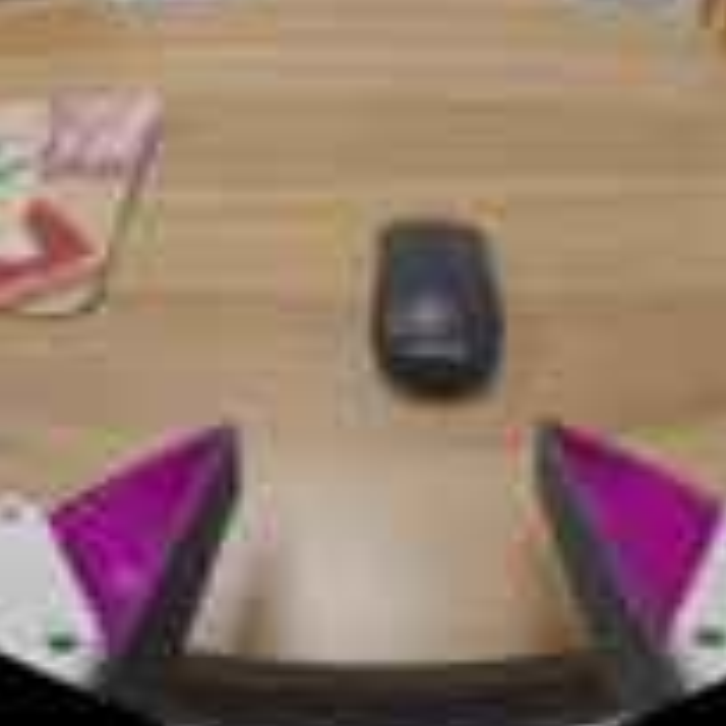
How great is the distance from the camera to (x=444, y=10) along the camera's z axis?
1.661 ft

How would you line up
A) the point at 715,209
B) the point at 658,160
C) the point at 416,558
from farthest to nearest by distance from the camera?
the point at 658,160
the point at 715,209
the point at 416,558

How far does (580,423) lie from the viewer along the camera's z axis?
27.7cm

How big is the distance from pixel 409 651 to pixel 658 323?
0.680ft

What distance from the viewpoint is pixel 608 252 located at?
334 mm

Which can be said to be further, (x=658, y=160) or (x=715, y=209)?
(x=658, y=160)

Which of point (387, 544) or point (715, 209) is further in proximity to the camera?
point (715, 209)

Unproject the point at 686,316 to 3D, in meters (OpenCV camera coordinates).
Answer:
(0.176, -0.017, 0.309)

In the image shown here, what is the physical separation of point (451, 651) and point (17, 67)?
1.826ft

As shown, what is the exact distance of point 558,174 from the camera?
14.68 inches

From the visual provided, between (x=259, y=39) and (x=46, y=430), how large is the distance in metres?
0.375

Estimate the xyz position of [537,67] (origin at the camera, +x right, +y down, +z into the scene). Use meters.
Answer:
(0.143, -0.234, 0.449)

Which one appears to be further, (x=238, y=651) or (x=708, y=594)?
(x=238, y=651)

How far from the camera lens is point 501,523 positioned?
0.252 metres

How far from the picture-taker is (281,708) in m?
0.858

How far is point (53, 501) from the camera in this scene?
25.2cm

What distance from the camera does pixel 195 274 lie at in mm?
327

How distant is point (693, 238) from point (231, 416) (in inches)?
11.21

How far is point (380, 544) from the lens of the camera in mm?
249

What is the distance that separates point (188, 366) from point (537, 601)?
0.189 metres

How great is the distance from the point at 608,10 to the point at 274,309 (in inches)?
18.83

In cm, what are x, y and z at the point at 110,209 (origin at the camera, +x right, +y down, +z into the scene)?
(-15.5, -8.5, 34.9)

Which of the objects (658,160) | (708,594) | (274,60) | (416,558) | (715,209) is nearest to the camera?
(708,594)
